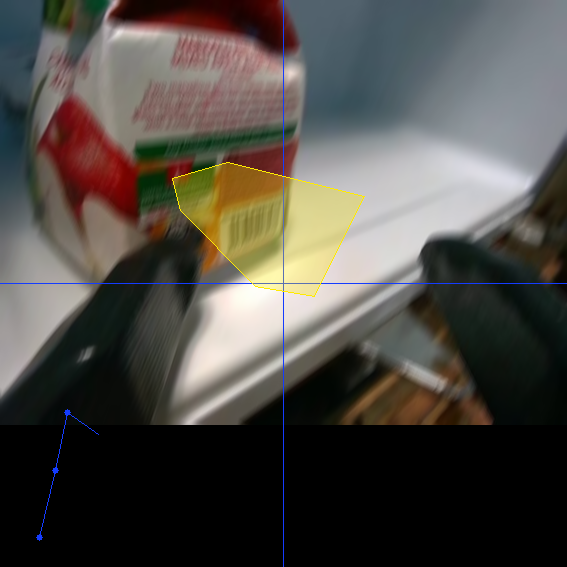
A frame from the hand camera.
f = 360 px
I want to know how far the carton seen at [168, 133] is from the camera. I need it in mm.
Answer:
97 millimetres or so.
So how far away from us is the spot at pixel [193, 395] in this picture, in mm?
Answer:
Close to 97 millimetres.
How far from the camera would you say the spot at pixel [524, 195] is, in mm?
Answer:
Somewhere near 258 millimetres.
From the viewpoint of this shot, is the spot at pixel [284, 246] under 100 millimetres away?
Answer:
No
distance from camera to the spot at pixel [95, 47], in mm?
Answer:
It's 85 millimetres away.
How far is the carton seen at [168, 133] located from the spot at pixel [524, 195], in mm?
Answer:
Roughly 261 millimetres.
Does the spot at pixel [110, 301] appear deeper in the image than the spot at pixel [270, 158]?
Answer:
No
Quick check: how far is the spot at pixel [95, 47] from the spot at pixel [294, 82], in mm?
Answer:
Somewhere around 62 millimetres.
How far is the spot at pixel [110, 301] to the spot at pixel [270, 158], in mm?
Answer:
Roughly 78 millimetres in a straight line.
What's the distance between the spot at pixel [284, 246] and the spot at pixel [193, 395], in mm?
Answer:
It comes to 78 millimetres.
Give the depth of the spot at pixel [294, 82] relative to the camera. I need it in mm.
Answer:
Around 123 millimetres.
